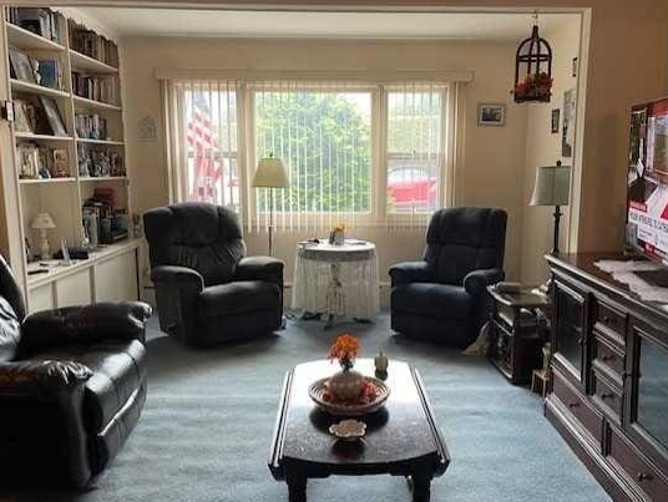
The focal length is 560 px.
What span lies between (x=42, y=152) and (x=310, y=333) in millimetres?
2378

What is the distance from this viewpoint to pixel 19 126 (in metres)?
3.69

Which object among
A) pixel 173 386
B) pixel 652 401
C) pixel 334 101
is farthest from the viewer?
pixel 334 101

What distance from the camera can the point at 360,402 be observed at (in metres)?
2.17

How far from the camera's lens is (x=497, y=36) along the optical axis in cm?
496

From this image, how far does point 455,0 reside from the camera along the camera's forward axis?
2.94m

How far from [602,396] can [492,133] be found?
3.38 meters

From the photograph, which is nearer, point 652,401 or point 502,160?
point 652,401

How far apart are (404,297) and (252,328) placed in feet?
3.90

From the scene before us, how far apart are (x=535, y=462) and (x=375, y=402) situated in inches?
36.9

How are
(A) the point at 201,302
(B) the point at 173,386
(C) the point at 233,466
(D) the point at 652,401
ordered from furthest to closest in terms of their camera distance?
(A) the point at 201,302 > (B) the point at 173,386 > (C) the point at 233,466 > (D) the point at 652,401

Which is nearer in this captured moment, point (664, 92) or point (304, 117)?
point (664, 92)

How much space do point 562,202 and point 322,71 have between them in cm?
255

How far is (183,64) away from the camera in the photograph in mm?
5193

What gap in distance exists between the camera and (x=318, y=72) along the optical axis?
516cm

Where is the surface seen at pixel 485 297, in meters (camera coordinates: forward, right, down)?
(4.05, 1.10, 0.33)

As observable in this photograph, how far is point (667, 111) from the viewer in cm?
227

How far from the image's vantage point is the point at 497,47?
513 cm

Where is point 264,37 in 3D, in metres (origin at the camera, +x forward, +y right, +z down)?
(5.11, -0.62, -1.93)

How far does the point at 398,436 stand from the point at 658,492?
94 centimetres

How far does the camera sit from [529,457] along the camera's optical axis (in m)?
2.59

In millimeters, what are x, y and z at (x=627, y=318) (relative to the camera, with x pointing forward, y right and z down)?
(2164, 1152, 264)

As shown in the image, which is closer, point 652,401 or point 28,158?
point 652,401
